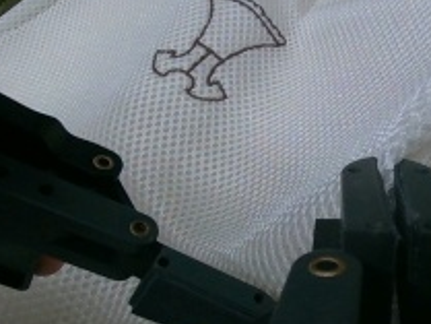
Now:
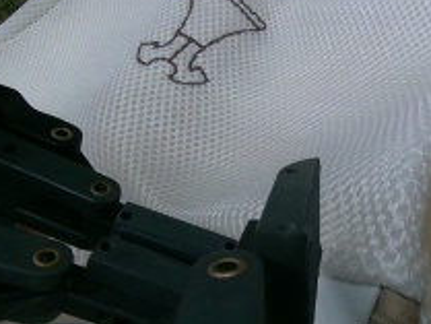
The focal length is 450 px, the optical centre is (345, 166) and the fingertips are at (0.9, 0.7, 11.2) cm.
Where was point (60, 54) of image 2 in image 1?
[69, 52]
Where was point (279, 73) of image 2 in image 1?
[297, 90]
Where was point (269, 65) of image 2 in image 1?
[288, 82]
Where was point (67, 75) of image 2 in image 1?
[76, 78]
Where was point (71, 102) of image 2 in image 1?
[80, 110]
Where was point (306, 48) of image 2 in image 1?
[323, 62]
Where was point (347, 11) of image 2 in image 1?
[364, 19]
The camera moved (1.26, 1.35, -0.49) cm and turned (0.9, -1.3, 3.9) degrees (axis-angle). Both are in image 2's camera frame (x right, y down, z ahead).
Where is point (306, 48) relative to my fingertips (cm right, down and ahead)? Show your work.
Match in image 1: (323, 62)
Lens distortion: small
With the camera's turn undone = (323, 62) rotated by (-0.9, 1.3, -3.9) degrees = (327, 71)
Disparity in y = 71 - 48 = 23 px
Pixels from centre = 71 - 166 = -95 px
Depth = (focal length * move down - pixels from centre * move ahead) / disparity = (450 * 1.35 - (-95) * (-0.49)) / 23 = (607.5 - 46.55) / 23 = 560.95 / 23 = 24.4 cm
Right of the camera = (x - centre x) * depth / focal length = (306 - 345) * 24.4 / 450 = -2.1 cm
Down from the camera = (y - centre y) * depth / focal length = (48 - 166) * 24.4 / 450 = -6.4 cm
From the fingertips = (right, down, depth) - fingertips = (-2.1, -6.4, 24.4) - (0.9, 0.7, 11.2) = (-3.0, -7.1, 13.2) cm
Between the fingers? no
